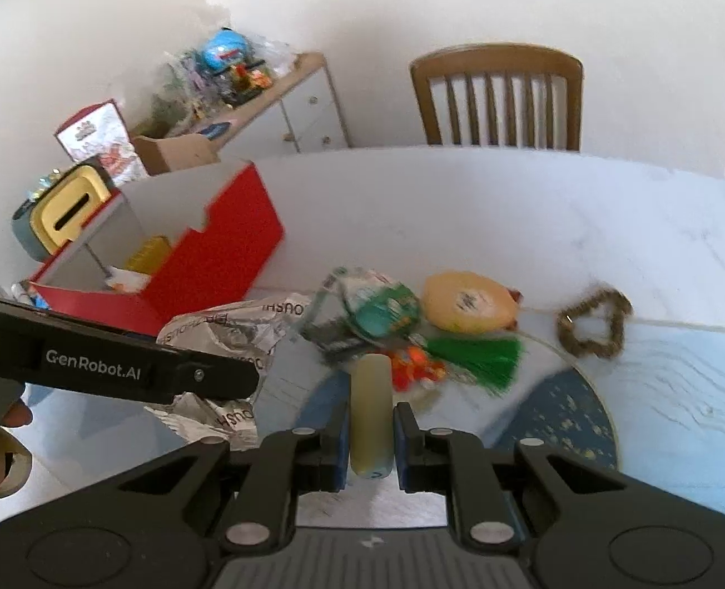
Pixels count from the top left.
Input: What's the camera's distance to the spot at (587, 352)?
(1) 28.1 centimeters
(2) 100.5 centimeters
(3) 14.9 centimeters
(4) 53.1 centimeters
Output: 1
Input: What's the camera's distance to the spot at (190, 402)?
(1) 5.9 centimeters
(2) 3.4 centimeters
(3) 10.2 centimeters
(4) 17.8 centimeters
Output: 4
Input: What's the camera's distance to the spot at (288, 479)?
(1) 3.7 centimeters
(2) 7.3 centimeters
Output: 2
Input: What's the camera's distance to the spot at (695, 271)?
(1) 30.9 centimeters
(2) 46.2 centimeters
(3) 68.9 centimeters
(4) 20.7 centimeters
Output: 1
